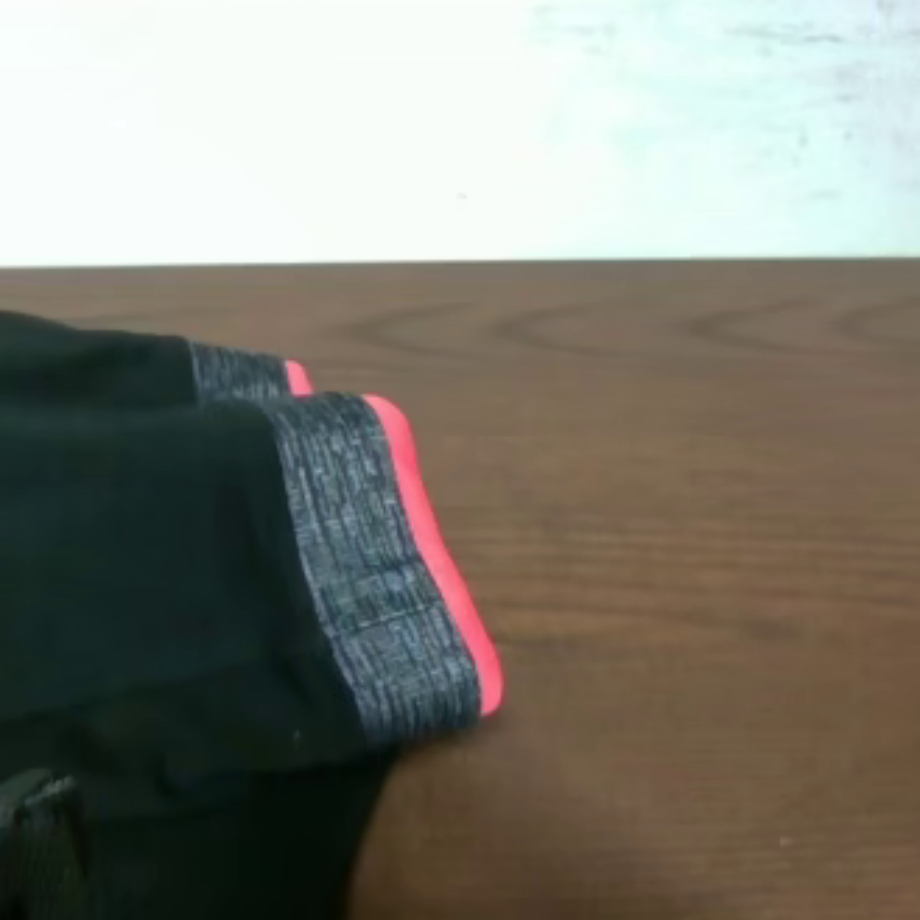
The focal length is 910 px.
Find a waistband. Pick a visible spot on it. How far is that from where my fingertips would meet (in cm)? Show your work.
Where the fingertips would meet: pixel (510, 815), depth ≈ 9.5 cm
Waistband: pixel (350, 560), depth ≈ 25.7 cm
Ahead = object depth − fingertip depth = 25.7 − 9.5 = 16.2 cm
Right of the fingertips ≈ -4.7 cm
Down from the fingertips ≈ -1.5 cm
Straight-line distance = √(ahead² + right² + down²) = √(16.2² + (-4.7)² + (-1.5)²) = 16.9 cm
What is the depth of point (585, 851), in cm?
26.4
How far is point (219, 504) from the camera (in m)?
0.24
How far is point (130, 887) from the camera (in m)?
0.21
